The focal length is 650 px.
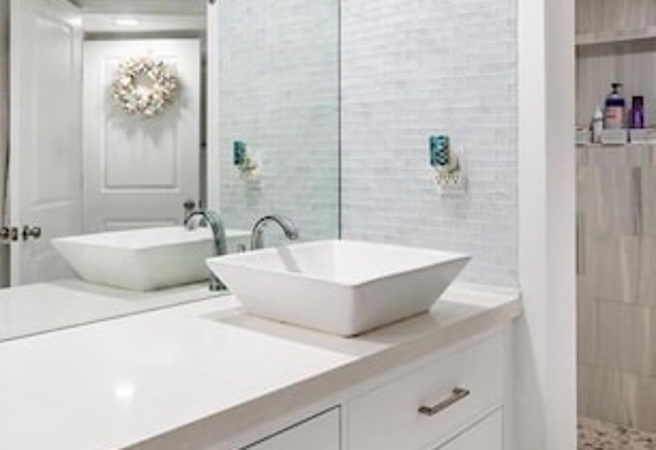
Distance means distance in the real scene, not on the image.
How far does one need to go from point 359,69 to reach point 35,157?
957mm

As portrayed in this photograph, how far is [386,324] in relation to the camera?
1.46m

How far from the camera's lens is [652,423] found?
2.79 metres

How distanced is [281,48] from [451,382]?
3.60 ft

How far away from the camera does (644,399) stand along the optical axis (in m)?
2.81

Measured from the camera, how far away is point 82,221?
1.60 metres

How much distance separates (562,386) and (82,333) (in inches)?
45.9

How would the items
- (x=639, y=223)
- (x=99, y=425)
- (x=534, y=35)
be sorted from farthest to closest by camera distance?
1. (x=639, y=223)
2. (x=534, y=35)
3. (x=99, y=425)

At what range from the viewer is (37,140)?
1.48m

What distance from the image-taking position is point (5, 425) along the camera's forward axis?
1.01 m

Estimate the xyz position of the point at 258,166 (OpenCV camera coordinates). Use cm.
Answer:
(-20, -18, 196)

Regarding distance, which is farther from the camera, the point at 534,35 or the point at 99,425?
the point at 534,35

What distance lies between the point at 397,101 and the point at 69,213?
929 millimetres

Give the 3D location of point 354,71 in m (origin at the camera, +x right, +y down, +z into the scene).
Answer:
(0.09, -0.49, 2.02)

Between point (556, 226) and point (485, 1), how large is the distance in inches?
24.9

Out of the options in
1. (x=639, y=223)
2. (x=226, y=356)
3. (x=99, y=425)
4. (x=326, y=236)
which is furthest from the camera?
(x=639, y=223)

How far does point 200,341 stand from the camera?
1.40 meters

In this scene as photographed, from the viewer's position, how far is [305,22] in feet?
6.64

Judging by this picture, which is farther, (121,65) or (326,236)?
(326,236)

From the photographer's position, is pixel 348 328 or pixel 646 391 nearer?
pixel 348 328

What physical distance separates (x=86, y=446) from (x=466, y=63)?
1287mm

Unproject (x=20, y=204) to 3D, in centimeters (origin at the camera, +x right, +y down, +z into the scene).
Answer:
(-65, -5, 147)

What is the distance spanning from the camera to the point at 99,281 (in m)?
1.66
